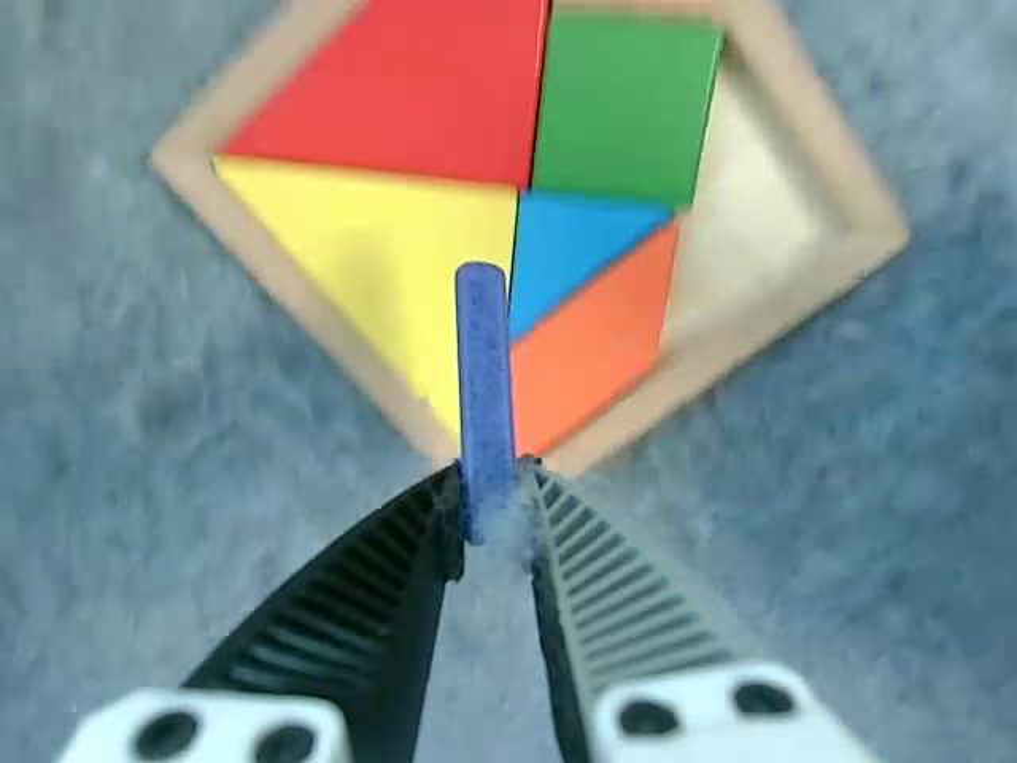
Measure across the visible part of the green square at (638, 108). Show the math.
True size ~ 3.5 cm
Opposite edges: (540, 94), (707, 118)
Size in pixels = sqrt((707 - 540)**2 + (118 - 94)**2) = 169 px
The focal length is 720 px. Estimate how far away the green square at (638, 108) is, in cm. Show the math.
Depth = focal length * true size / size in pixels = 720 * 3.5 / 169 = 14.9 cm
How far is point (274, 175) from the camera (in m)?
0.161
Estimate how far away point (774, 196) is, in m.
0.164
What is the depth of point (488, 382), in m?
0.129
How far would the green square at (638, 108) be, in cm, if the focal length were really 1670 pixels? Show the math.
Depth = focal length * true size / size in pixels = 1670 * 3.5 / 169 = 34.6 cm
